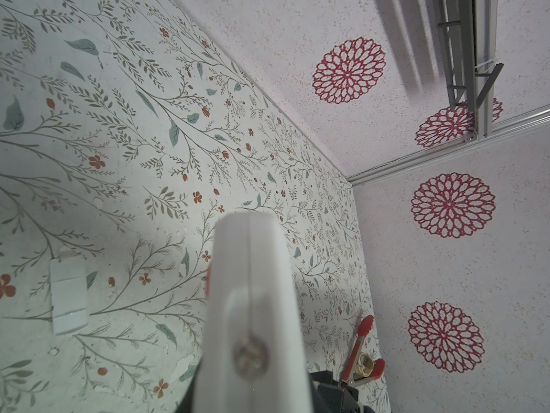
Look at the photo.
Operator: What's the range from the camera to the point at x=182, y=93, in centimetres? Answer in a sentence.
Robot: The point at x=182, y=93 has a depth from the camera of 35.0 centimetres.
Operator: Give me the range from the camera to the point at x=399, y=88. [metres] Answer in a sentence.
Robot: Measured from the camera, the point at x=399, y=88 is 0.649 metres away.
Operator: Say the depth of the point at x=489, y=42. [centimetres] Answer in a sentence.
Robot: The point at x=489, y=42 sits 52.0 centimetres from the camera.
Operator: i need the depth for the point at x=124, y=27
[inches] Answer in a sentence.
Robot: Measured from the camera, the point at x=124, y=27 is 11.6 inches away.
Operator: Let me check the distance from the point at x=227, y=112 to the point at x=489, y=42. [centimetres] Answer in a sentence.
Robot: A straight line from the point at x=227, y=112 to the point at x=489, y=42 would be 55.7 centimetres long.
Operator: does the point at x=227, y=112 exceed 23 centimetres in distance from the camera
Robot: Yes.
